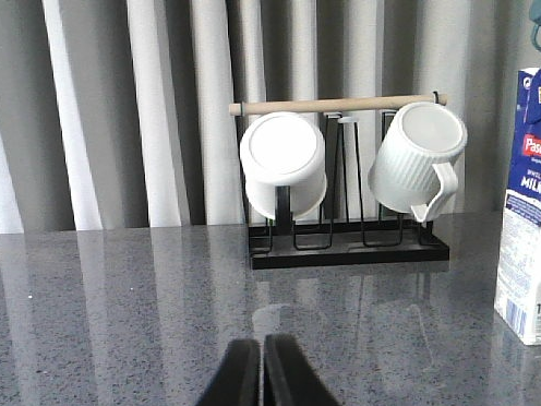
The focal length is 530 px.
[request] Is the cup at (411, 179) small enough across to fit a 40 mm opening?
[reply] No.
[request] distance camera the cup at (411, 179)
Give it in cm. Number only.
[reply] 55.1
